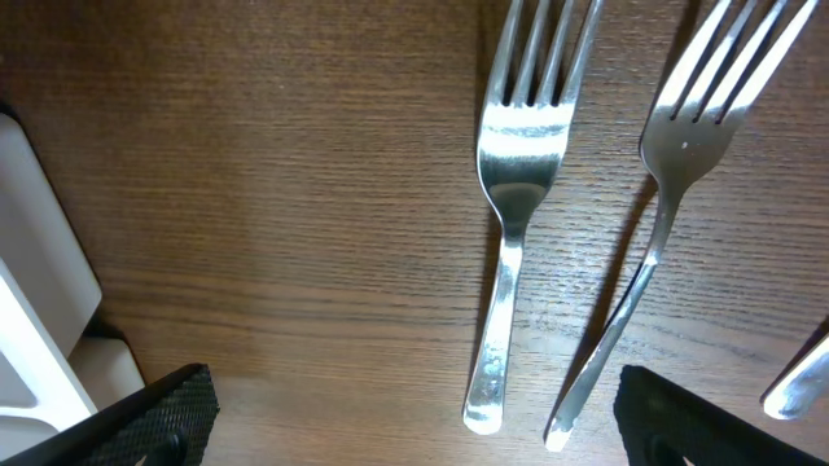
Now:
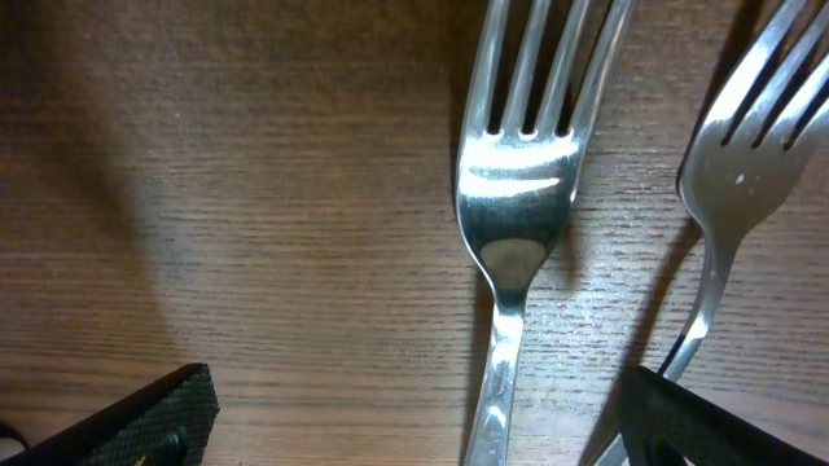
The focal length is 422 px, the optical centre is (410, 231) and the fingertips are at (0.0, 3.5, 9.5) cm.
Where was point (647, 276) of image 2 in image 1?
[618, 219]
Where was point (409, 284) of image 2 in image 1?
[439, 220]
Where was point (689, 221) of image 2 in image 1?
[649, 177]
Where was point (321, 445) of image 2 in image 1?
[361, 356]
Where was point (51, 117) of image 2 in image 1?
[192, 86]
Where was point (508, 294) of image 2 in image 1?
[512, 230]
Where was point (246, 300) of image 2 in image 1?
[315, 230]
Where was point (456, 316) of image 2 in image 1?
[472, 247]
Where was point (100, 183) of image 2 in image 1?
[219, 135]
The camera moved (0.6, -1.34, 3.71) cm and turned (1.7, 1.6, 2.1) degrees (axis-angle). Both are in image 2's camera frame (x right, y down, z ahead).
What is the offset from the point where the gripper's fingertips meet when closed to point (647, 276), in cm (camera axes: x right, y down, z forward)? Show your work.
In image 1: (618, 219)
Lens distortion: small
With the camera's turn undone = (618, 219) rotated by (-1.7, -1.6, -2.1) degrees = (603, 224)
Parallax in y = 224 - 276 = -52 px
Pixels from centre = 224 - 231 = -7 px
Depth = (focal length × move down - pixels from centre × move ahead) / parallax = (422 × (-1.34) - (-7) × 3.71) / (-52) = (-565.48 - (-25.97)) / (-52) = -539.51 / (-52) = 10.4 cm
Right of the camera = (x - centre x) × depth / focal length = (647 - 410) × 10.4 / 422 = 5.8 cm
Down from the camera = (y - centre y) × depth / focal length = (276 - 231) × 10.4 / 422 = 1.1 cm
From the fingertips = (right, down, depth) - fingertips = (5.8, 1.1, 10.4) - (0.0, 3.5, 9.5) = (5.8, -2.4, 0.9) cm
Between the fingers? no
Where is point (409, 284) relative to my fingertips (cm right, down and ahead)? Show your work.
In image 1: (439, 220)
Lens distortion: small
With the camera's turn undone = (439, 220) rotated by (-1.7, -1.6, -2.1) degrees = (427, 232)
Parallax in y = 232 - 284 = -52 px
Pixels from centre = 232 - 231 = 1 px
Depth = (focal length × move down - pixels from centre × move ahead) / parallax = (422 × (-1.34) - 1 × 3.71) / (-52) = (-565.48 - 3.71) / (-52) = -569.19 / (-52) = 10.9 cm
Right of the camera = (x - centre x) × depth / focal length = (409 - 410) × 10.9 / 422 = 0.0 cm
Down from the camera = (y - centre y) × depth / focal length = (284 - 231) × 10.9 / 422 = 1.4 cm
From the fingertips = (right, down, depth) - fingertips = (0.0, 1.4, 10.9) - (0.0, 3.5, 9.5) = (0.0, -2.1, 1.4) cm
Between the fingers? no
